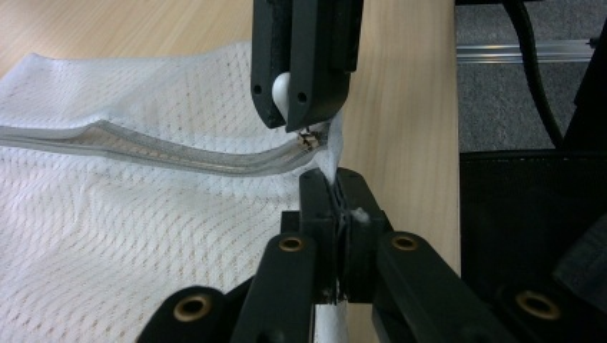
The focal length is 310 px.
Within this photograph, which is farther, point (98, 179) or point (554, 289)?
point (98, 179)

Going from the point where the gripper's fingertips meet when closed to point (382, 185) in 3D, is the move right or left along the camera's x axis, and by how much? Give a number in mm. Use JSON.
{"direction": "right", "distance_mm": 25}

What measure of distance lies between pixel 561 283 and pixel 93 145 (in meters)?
0.246

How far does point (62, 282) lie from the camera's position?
137 millimetres

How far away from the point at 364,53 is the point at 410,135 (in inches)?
2.60

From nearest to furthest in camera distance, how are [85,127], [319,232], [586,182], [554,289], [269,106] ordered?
1. [319,232]
2. [269,106]
3. [554,289]
4. [85,127]
5. [586,182]

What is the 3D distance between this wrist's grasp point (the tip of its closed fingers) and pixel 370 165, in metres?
0.036

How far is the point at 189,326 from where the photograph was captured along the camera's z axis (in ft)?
0.161

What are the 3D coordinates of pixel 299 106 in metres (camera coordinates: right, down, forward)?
(-0.001, -0.018, 0.087)

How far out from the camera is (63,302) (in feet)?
0.429

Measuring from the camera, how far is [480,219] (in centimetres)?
17.3

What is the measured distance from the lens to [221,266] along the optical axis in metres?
0.118

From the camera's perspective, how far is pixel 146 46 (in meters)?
0.236

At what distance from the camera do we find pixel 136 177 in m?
0.158

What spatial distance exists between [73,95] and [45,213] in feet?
0.313

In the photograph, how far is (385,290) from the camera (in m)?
0.068

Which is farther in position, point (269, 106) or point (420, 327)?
point (269, 106)

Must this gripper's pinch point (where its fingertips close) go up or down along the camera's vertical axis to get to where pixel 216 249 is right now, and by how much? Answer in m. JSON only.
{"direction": "down", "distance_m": 0.025}

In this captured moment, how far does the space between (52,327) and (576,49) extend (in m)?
1.183

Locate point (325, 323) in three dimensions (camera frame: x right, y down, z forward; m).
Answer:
(0.006, 0.045, 0.092)

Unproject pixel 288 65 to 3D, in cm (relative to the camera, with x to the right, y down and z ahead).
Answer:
(-0.4, -3.1, 9.1)

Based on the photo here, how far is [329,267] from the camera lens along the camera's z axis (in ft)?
0.239

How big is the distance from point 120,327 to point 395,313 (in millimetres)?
111

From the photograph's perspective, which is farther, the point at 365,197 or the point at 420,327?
the point at 365,197

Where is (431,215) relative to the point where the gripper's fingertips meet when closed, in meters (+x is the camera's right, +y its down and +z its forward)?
(0.041, 0.010, 0.009)

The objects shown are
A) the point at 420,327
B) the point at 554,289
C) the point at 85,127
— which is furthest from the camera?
the point at 85,127

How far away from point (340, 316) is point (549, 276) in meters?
0.111
